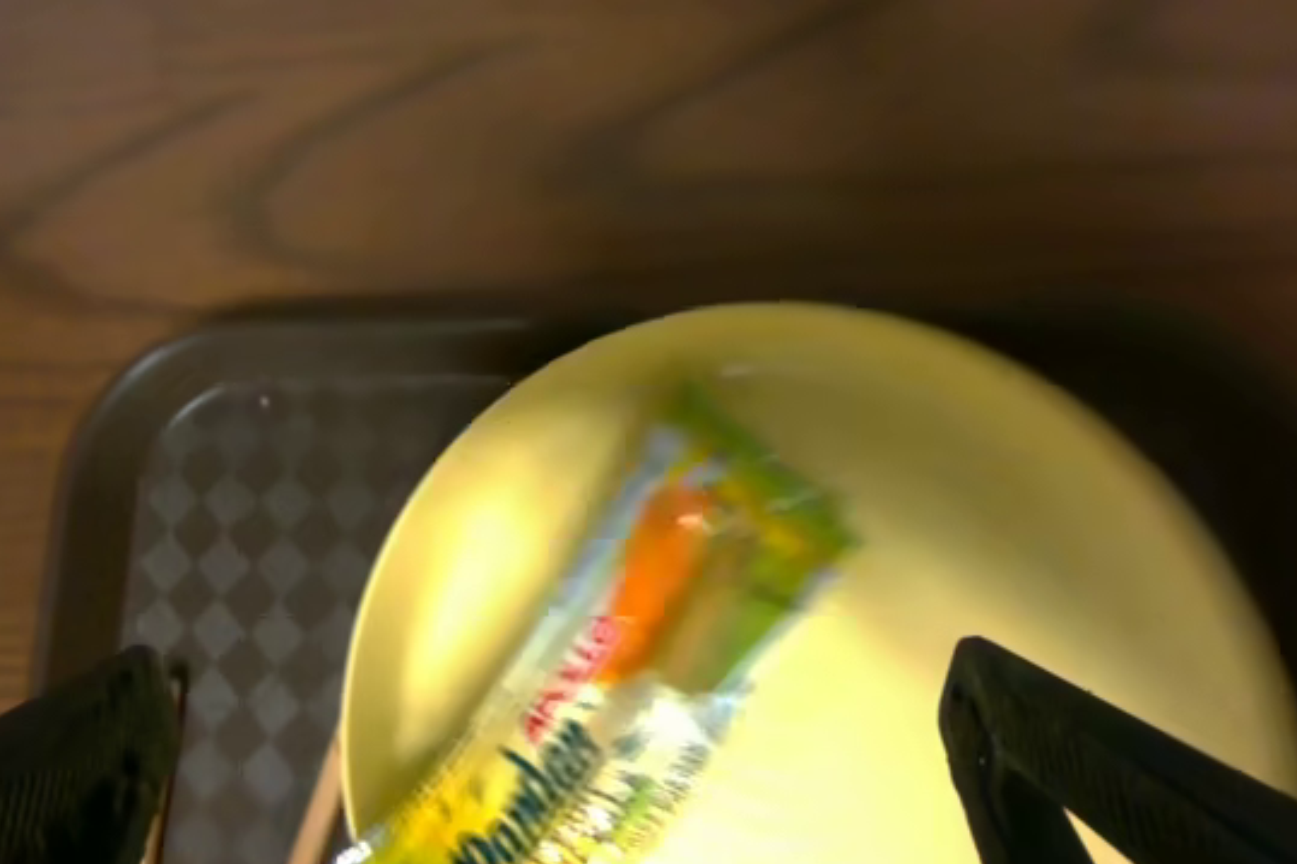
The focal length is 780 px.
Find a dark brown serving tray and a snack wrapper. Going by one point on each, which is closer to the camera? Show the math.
Dark brown serving tray: pixel (256, 446), depth: about 21.2 cm
Snack wrapper: pixel (557, 785), depth: about 16.9 cm
Depths: 16.9 < 21.2
Answer: snack wrapper
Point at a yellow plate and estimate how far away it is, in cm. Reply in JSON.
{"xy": [1038, 549], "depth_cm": 16.4}
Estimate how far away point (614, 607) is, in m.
0.17
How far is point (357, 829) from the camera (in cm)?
16.7
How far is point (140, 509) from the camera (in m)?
0.22
